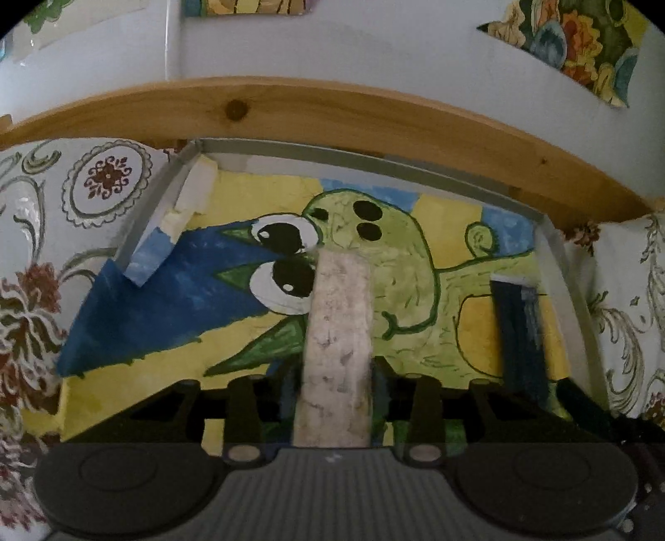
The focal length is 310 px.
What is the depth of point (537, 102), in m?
0.242
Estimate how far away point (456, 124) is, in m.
0.219
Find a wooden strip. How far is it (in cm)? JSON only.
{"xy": [333, 406], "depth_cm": 13.7}
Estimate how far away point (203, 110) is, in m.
0.211
